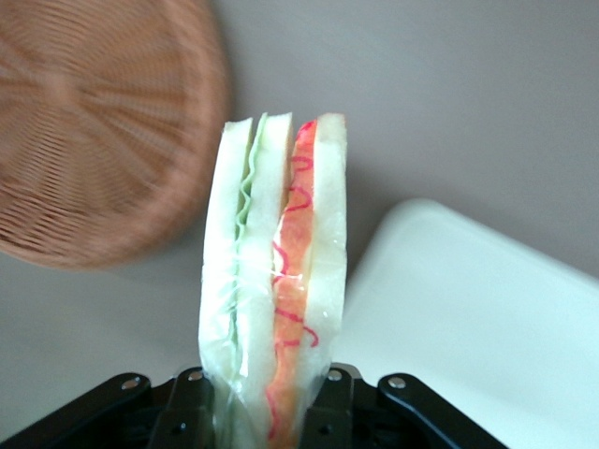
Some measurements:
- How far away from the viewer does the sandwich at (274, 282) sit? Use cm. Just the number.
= 10.7
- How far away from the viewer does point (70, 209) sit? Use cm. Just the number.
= 33.5
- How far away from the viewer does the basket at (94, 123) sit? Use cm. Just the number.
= 31.1
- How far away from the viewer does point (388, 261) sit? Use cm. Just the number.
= 32.4
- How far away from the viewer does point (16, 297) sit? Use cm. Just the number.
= 39.0
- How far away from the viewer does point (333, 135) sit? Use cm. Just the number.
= 12.7
